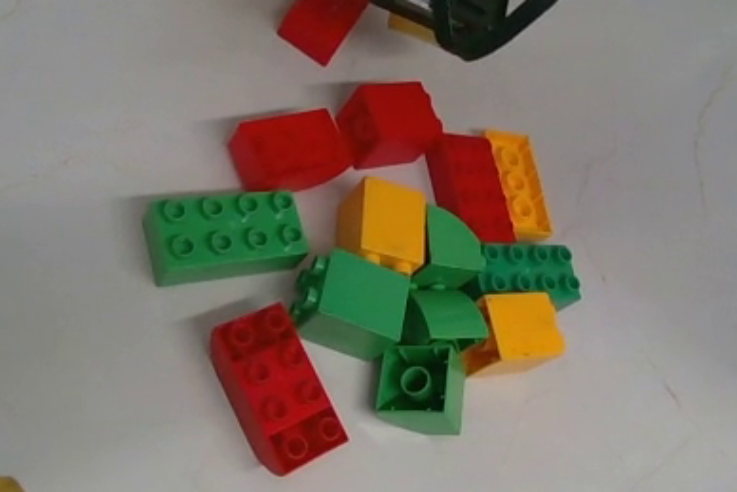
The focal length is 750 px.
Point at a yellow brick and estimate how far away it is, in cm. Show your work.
Position in the image: (380, 217)
Endpoints: (338, 208), (425, 237)
Size in the image = √((425 - 338)² + (237 - 208)²) = 92 px
Actual size ≈ 4.3 cm
Depth = focal length × actual size / size in the image = 750 × 4.3 / 92 = 35.1 cm
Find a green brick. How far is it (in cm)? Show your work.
Position in the image: (225, 236)
Endpoints: (148, 244), (300, 223)
Size in the image = √((300 - 148)² + (244 - 223)²) = 153 px
Actual size ≈ 6.4 cm
Depth = focal length × actual size / size in the image = 750 × 6.4 / 153 = 31.4 cm
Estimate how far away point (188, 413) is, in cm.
29.2
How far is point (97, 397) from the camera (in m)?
0.28
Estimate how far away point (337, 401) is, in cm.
32.3
